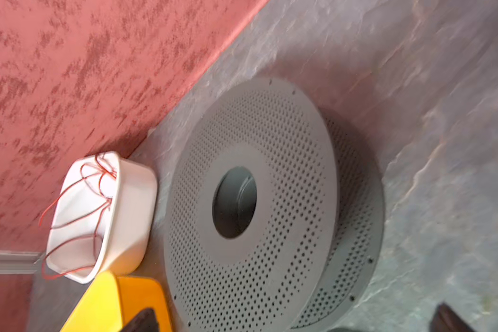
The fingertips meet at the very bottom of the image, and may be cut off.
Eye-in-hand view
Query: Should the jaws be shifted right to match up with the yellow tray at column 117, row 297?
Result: no
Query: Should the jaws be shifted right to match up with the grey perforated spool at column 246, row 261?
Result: no
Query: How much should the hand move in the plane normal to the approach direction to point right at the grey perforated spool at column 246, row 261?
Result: 30mm to the left; 88mm down
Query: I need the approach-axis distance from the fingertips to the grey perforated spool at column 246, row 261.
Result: 112mm
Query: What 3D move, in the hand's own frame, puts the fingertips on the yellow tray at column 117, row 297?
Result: 182mm to the left; 202mm down; 177mm forward
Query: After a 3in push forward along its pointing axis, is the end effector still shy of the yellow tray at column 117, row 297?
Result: yes
